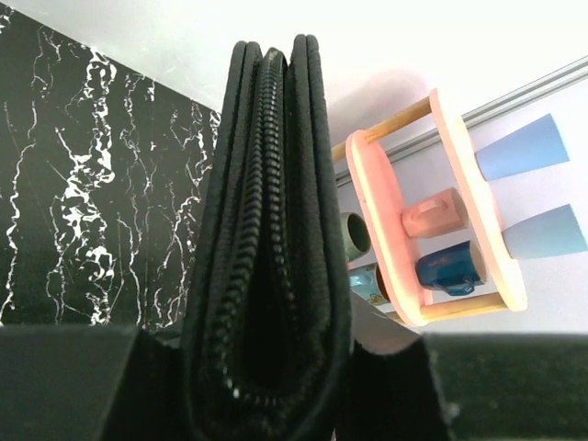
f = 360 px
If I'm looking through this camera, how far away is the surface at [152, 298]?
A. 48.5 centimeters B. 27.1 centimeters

A. 48.5 centimeters

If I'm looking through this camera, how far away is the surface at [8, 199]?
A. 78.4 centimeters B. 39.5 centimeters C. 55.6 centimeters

B. 39.5 centimeters

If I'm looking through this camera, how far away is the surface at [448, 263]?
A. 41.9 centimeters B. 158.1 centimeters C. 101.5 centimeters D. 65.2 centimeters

D. 65.2 centimeters

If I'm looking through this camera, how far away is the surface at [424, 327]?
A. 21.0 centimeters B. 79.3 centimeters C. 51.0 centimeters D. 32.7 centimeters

B. 79.3 centimeters

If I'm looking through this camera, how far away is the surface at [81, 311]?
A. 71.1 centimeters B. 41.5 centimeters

B. 41.5 centimeters

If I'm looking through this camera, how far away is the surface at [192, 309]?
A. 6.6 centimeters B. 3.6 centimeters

A. 6.6 centimeters

